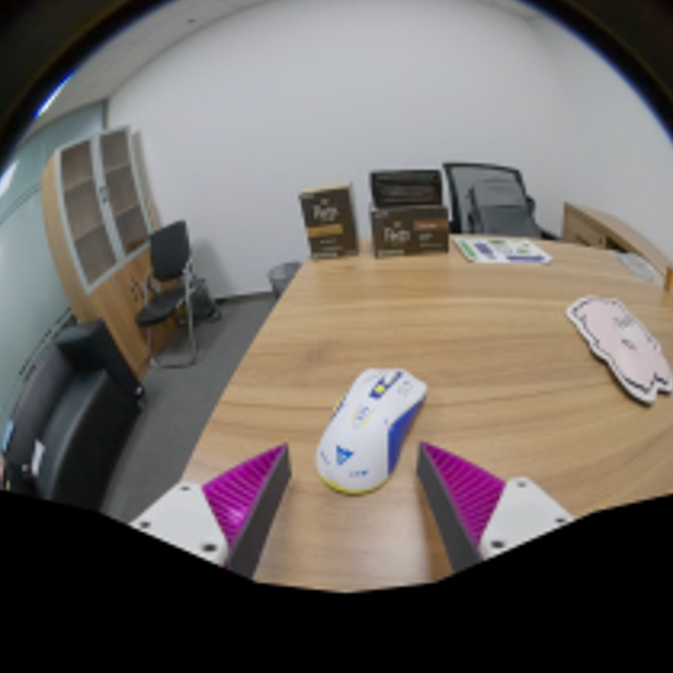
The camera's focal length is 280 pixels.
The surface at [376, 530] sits 21cm from the camera.
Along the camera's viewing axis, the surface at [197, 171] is 176cm out.
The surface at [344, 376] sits 38cm from the camera.
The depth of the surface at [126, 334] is 182cm.
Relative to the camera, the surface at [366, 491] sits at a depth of 24cm.
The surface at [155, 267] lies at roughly 197cm from the camera.
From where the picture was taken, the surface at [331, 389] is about 36cm away.
